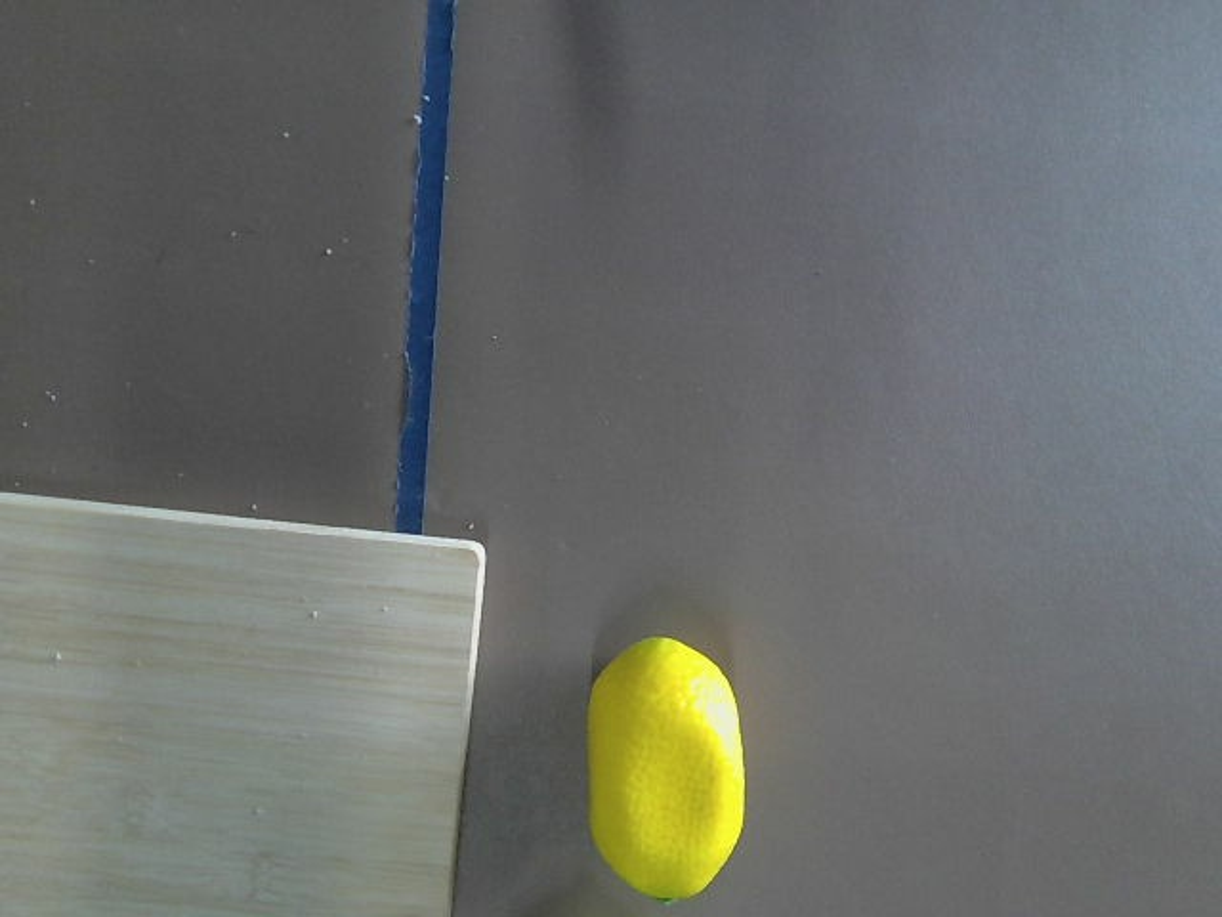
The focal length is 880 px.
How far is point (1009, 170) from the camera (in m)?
0.325
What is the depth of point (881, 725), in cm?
33.2
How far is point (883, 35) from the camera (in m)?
0.321
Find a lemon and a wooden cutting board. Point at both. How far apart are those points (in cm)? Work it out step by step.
Lemon: at (669, 788), depth: about 28.5 cm
Wooden cutting board: at (235, 696), depth: about 31.2 cm
Difference in the image plane: about 15.3 cm
Depth difference = 31.2 - 28.5 = 2.7 cm
Straight-line distance = sqrt(difference in the image plane^2 + depth difference^2) = sqrt(15.3^2 + 2.7^2) = 15.5 cm
